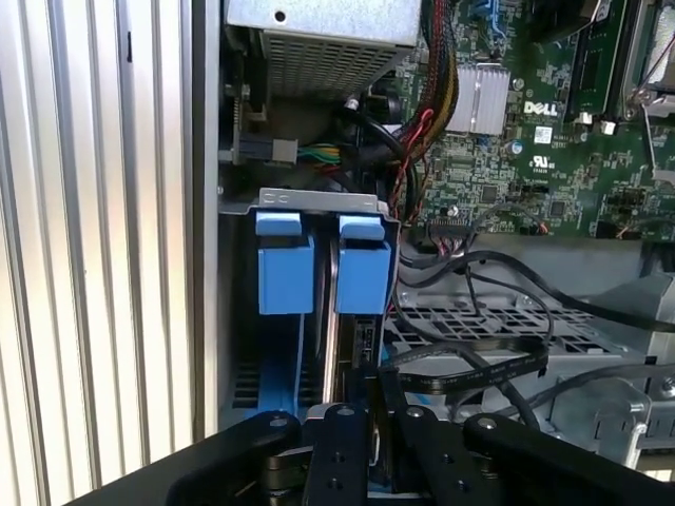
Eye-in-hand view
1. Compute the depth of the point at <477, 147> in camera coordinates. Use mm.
The point at <477, 147> sits about 297 mm away.
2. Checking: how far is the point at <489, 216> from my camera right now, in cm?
Estimated at 31.1 cm.
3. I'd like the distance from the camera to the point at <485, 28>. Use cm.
Its depth is about 27.8 cm.
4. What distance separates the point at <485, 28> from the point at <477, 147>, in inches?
It's about 3.0 in.
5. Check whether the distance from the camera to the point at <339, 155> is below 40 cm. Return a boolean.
True
